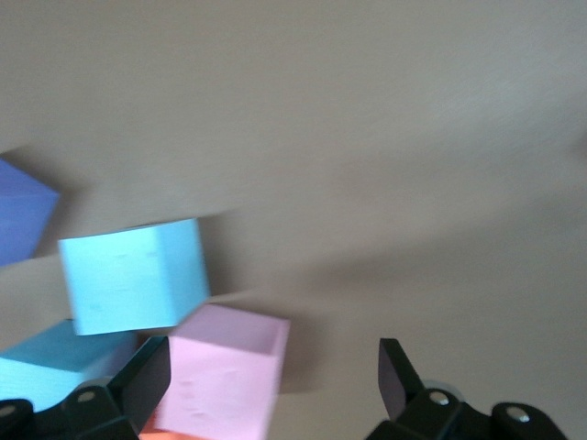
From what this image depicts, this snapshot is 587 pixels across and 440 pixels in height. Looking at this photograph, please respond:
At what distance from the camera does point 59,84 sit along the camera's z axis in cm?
25.8

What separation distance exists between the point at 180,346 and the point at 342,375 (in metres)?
0.123

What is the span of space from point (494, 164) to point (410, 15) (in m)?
0.113

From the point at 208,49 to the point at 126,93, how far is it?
0.068m

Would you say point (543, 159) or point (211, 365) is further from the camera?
point (543, 159)

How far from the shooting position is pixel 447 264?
24.7 cm

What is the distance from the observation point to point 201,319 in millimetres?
238

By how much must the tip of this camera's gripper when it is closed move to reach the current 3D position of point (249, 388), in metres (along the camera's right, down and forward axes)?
(-0.017, 0.034, 0.043)

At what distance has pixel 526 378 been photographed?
25.0 cm

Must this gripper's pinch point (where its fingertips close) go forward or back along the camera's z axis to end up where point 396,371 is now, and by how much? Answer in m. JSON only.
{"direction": "back", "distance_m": 0.042}

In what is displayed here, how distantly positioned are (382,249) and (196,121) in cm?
15.9

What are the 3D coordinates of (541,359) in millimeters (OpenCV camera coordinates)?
(172, 96, 248)

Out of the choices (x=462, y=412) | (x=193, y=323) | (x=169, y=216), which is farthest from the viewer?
(x=169, y=216)

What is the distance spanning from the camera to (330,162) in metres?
0.246

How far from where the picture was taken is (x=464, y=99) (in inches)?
9.20

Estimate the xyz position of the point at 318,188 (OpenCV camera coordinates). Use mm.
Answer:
(16, -25, 249)

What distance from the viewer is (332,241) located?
0.827 ft

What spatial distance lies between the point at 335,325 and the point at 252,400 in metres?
0.080

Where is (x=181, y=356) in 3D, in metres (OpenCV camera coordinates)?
(-0.068, 0.078, 0.209)

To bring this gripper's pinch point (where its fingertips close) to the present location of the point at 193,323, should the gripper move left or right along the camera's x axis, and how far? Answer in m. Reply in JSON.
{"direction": "left", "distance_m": 0.056}

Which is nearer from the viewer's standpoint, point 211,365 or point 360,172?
point 211,365

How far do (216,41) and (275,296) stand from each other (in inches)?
7.26

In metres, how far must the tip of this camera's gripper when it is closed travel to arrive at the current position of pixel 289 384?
0.119

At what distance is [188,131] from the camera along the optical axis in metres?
0.253

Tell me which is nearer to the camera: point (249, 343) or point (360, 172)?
point (249, 343)

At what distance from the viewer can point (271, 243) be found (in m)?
0.257

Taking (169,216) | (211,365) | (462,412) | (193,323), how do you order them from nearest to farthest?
(462,412) < (211,365) < (193,323) < (169,216)
